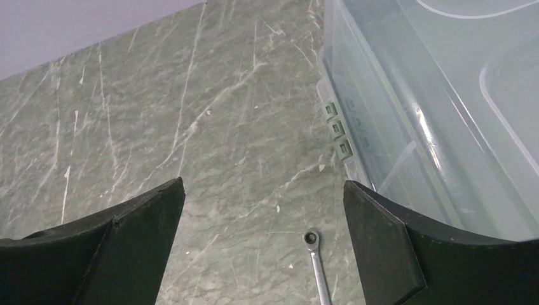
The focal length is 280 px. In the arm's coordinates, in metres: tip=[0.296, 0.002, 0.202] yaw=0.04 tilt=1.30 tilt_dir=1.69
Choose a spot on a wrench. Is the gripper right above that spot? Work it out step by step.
Wrench: at (311, 236)
Where the gripper would land: (314, 231)
Gap right in the picture ≈ -0.003 m
Gap up in the picture ≈ -0.005 m
Picture right, in the arm's axes = (cos(yaw), sin(yaw)) = (cos(0.04), sin(0.04)) = (0.999, 0.040)
Picture up, in the arm's axes = (-sin(yaw), cos(yaw)) = (-0.040, 0.999)
Move = gap right · picture right + gap up · picture up = -0.003 · (0.999, 0.040) + (-0.005) · (-0.040, 0.999) = (-0.003, -0.005) m
Target = tip + move = (0.296, 0.002) + (-0.003, -0.005) = (0.293, -0.003) m
Distance to move = √((-0.003)² + (-0.005)²) = 0.006 m
Lined up (within 0.02 m)? 0.006 < 0.02, so yes
